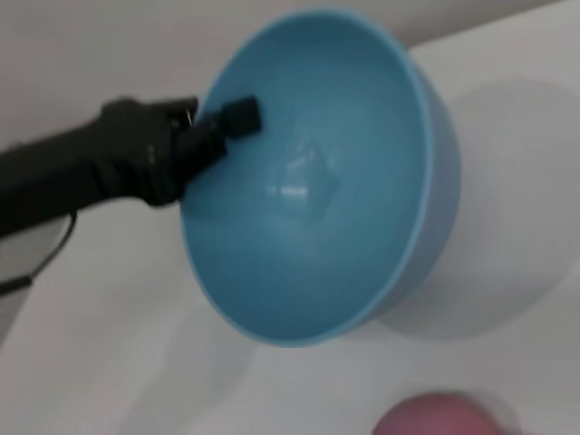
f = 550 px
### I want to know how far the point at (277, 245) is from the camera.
about 15 in

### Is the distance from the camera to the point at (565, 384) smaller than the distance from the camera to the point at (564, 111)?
yes

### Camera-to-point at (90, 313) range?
about 24 in

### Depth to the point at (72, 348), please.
about 24 in

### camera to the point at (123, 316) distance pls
about 22 in

